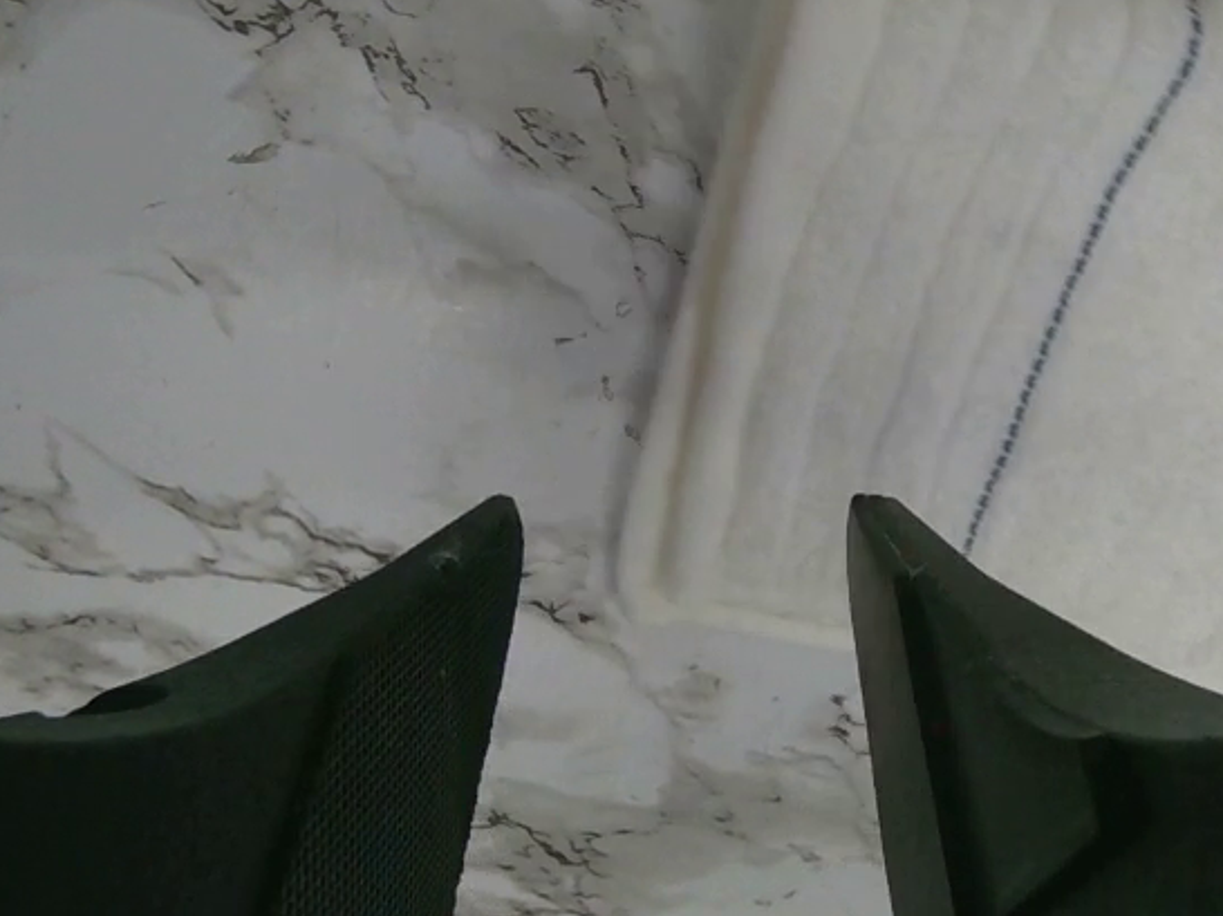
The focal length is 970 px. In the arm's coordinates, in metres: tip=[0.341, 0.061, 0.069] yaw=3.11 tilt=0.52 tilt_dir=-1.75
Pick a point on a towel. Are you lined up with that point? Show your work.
Towel: at (1179, 283)
Where the gripper would land: (668, 383)
Error right in the image ≈ 0.107 m
Error up in the image ≈ 0.020 m
Image right, in the arm's axes = (cos(yaw), sin(yaw)) = (cos(3.11), sin(3.11)) = (-1.000, 0.032)
Image up, in the arm's axes = (-sin(yaw), cos(yaw)) = (-0.032, -1.000)
Move = error right × image right + error up × image up = 0.107 × (-1.000, 0.032) + 0.020 × (-0.032, -1.000) = (-0.108, -0.017) m
Goal = tip + move = (0.341, 0.061) + (-0.108, -0.017) = (0.233, 0.044) m
Length of the move = √((-0.108)² + (-0.017)²) = 0.109 m
Lined up (within 0.02 m)? 0.109 ≥ 0.02, so no
